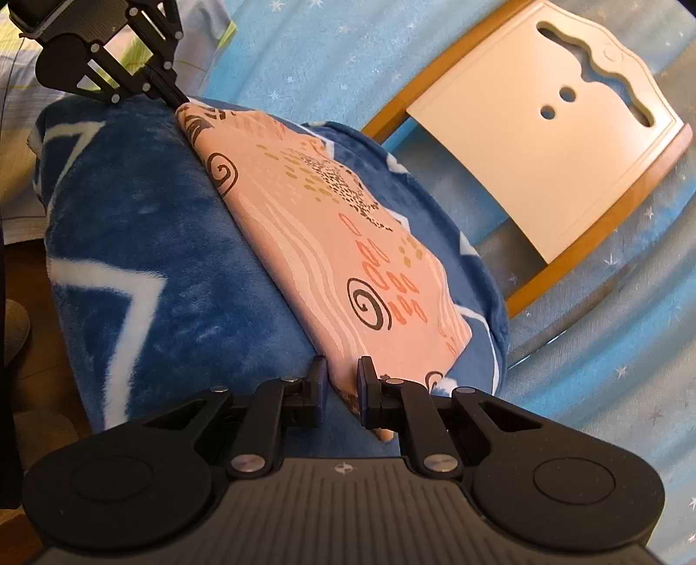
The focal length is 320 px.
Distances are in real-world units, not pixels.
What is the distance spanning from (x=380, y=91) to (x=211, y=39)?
0.326 meters

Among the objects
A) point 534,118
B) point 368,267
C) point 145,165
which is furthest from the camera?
point 534,118

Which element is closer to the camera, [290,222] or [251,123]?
[290,222]

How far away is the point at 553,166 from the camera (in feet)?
1.242

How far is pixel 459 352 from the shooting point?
10.43 inches

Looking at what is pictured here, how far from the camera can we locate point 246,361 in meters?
0.138

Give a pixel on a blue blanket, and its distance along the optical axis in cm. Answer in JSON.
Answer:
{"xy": [144, 244], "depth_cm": 13.6}

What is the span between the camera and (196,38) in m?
0.395

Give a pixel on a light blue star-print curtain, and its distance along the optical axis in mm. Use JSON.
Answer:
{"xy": [305, 57], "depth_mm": 465}

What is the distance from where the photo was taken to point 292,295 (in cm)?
16.6

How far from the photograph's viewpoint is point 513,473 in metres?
0.050

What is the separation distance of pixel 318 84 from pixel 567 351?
0.589 m

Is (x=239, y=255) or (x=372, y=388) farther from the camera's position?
(x=239, y=255)

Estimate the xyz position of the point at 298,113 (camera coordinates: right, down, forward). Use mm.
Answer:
(-91, -329, 519)

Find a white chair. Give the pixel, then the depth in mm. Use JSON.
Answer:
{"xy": [544, 139], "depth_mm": 377}

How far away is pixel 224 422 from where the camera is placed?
8.0 centimetres

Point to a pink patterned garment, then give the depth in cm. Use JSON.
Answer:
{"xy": [331, 244], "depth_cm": 20.8}

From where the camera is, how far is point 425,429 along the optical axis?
70 millimetres

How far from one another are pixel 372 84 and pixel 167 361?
0.521m

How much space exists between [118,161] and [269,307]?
0.133 m

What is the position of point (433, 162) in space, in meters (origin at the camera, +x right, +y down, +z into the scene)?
(0.138, -0.218, 0.488)
